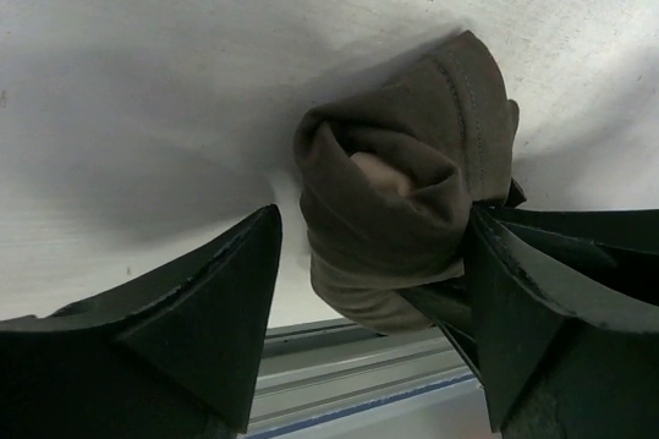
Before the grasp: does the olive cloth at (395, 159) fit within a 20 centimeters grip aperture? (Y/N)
Y
